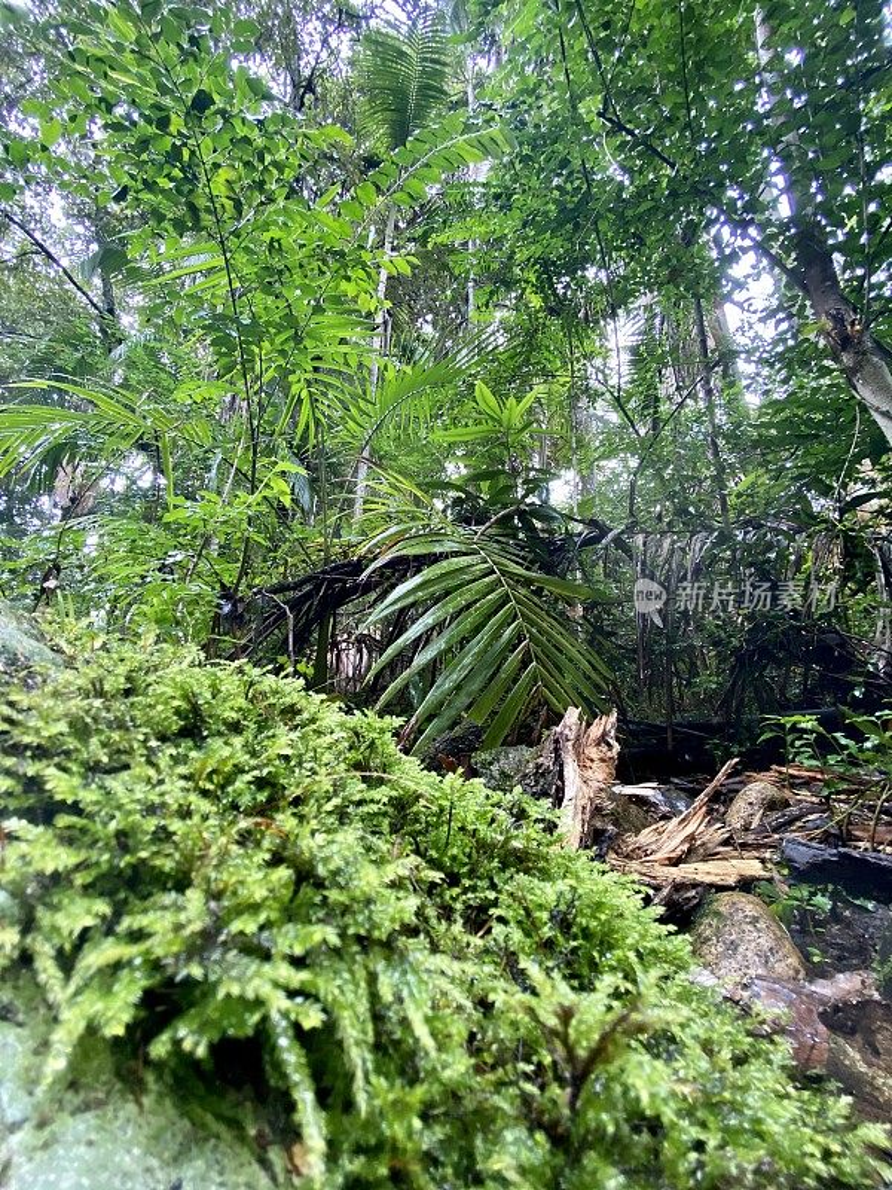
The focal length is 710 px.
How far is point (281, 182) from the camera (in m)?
1.820
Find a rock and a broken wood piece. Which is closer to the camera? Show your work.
Rock: pixel (745, 940), depth ≈ 130.1 cm
Broken wood piece: pixel (585, 774), depth ≈ 143.7 cm
Comparison: 130.1 < 143.7
Answer: rock
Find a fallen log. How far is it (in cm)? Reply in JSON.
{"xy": [693, 872], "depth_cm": 144.3}
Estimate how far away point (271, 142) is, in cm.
172.7
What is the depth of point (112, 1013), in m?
0.631
